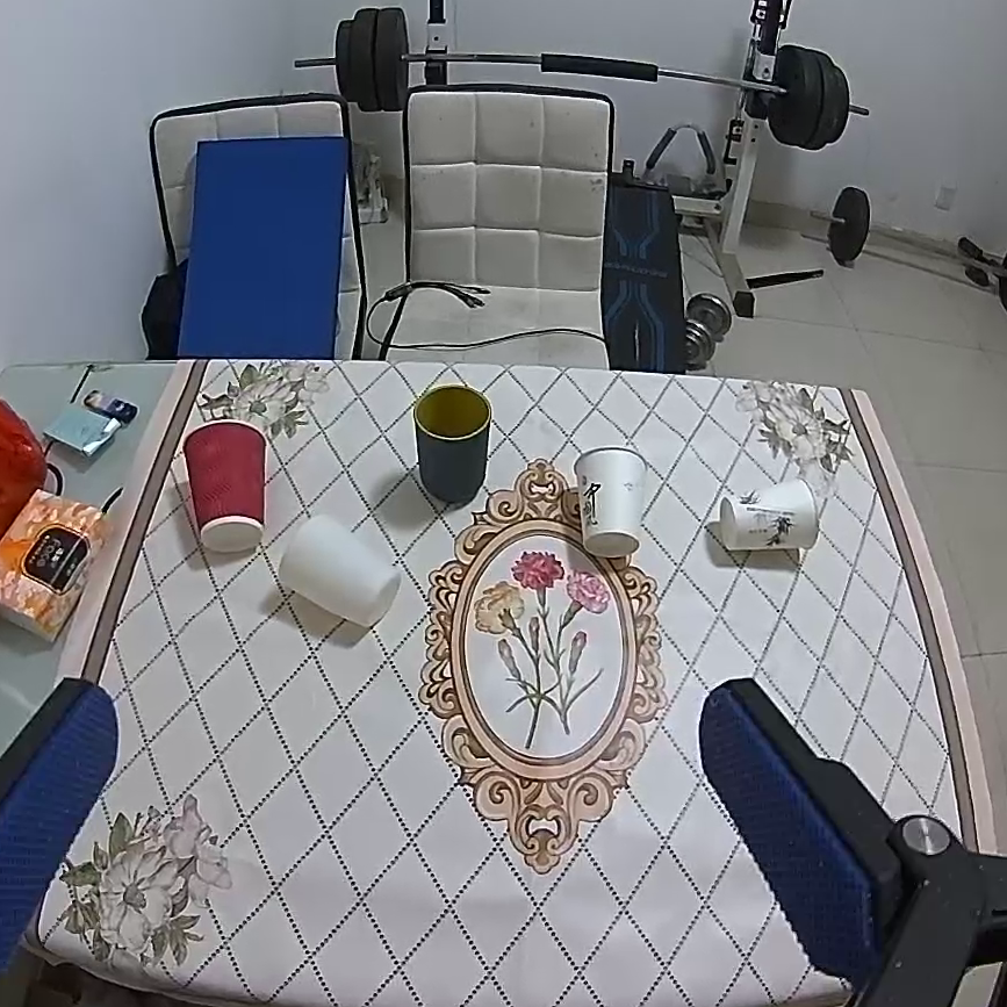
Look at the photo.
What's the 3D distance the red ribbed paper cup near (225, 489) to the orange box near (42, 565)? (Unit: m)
Looks like 0.201 m.
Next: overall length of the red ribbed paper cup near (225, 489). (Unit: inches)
Somewhere around 5.3 in.
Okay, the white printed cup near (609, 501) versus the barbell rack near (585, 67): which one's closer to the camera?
I'd say the white printed cup.
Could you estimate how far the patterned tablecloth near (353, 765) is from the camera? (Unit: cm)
55.7 cm.
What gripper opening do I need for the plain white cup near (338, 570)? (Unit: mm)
Somewhere near 73 mm.
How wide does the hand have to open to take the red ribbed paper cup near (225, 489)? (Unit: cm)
Somewhere near 7.9 cm.
